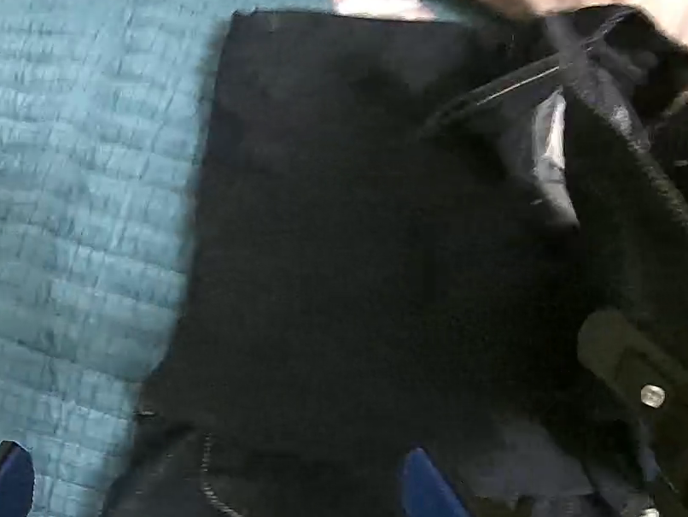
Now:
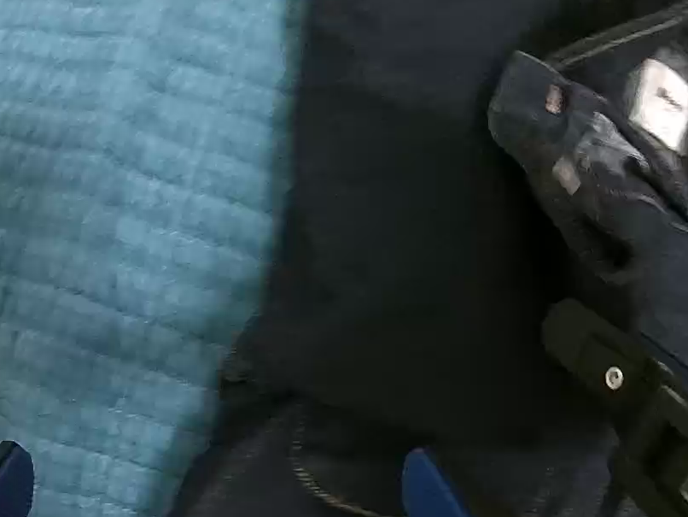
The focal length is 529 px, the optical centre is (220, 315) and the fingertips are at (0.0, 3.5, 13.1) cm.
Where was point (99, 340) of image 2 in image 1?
[41, 382]
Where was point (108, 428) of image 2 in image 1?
[50, 454]
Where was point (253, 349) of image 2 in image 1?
[163, 388]
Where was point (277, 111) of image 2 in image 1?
[189, 181]
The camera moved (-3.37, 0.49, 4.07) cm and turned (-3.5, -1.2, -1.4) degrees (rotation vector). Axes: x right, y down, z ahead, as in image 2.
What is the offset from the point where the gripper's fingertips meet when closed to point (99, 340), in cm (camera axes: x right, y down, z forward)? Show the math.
Match in image 1: (41, 382)
Lens distortion: too large to triangulate
Depth by eye ≈ 20.0 cm
Right of the camera = (x - centre x) · depth / focal length = (99 - 220) · 20.0 / 529 = -4.6 cm
Down from the camera = (y - centre y) · depth / focal length = (340 - 315) · 20.0 / 529 = 0.9 cm
Offset = (right, down, depth) - fingertips = (-4.6, 0.9, 20.0) - (0.0, 3.5, 13.1) = (-4.6, -2.6, 6.9) cm
Between the fingers? no
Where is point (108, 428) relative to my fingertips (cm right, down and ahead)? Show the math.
Match in image 1: (50, 454)
Lens distortion: too large to triangulate
Depth by eye ≈ 19.9 cm
Right of the camera ≈ -4.3 cm
Down from the camera ≈ 4.4 cm
Offset = (right, down, depth) - fingertips = (-4.3, 4.4, 19.9) - (0.0, 3.5, 13.1) = (-4.3, 0.9, 6.8) cm
Between the fingers? no
